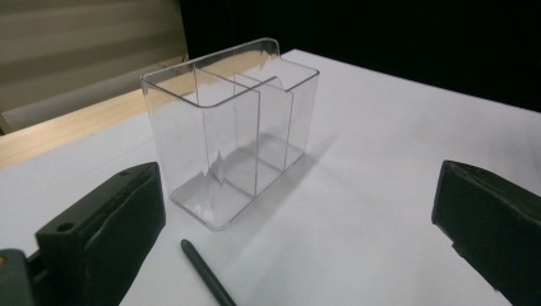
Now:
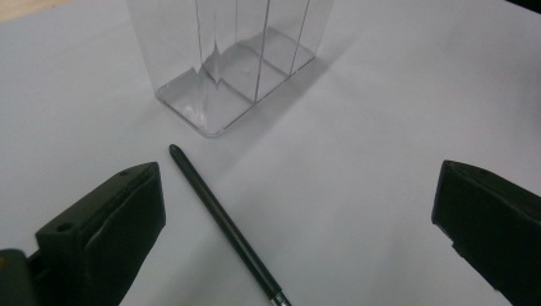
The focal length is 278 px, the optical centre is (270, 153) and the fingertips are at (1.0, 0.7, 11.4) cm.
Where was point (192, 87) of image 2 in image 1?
[200, 188]
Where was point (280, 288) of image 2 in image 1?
out of view
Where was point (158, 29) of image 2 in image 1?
[175, 145]
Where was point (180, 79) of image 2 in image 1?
[191, 182]
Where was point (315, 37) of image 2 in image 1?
[303, 137]
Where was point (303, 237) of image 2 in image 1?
out of view
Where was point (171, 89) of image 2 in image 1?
[183, 191]
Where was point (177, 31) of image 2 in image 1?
[190, 144]
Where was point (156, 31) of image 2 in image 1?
[173, 146]
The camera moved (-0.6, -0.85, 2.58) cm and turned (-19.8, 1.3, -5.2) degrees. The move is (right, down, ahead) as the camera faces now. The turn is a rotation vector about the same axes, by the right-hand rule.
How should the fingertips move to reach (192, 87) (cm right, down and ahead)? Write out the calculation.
In image 1: (200, 188)
Lens distortion: small
Corrected for the turn = (200, 188) rotated by (19.8, -1.3, 5.2) degrees = (193, 84)
Shift in y = 84 - 87 = -3 px, too small to triangulate
Depth: about 15.4 cm
Right of the camera = (x - centre x) * depth / focal length = (192 - 270) * 15.4 / 278 = -4.3 cm
Down from the camera = (y - centre y) * depth / focal length = (87 - 153) * 15.4 / 278 = -3.7 cm
From the fingertips = (right, down, depth) - fingertips = (-4.3, -3.7, 15.4) - (1.0, 0.7, 11.4) = (-5.3, -4.4, 4.0) cm
Would closing now pinch that exact spot? no
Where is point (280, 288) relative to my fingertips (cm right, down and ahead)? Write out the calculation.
In image 1: out of view, so can't triangulate
Depth: about 13.3 cm
Right of the camera = (x - centre x) * depth / focal length = (280 - 270) * 13.3 / 278 = 0.5 cm
Down from the camera = (y - centre y) * depth / focal length = (288 - 153) * 13.3 / 278 = 6.5 cm
From the fingertips = (right, down, depth) - fingertips = (0.5, 6.5, 13.3) - (1.0, 0.7, 11.4) = (-0.5, 5.8, 1.9) cm
Would closing now pinch that exact spot? no
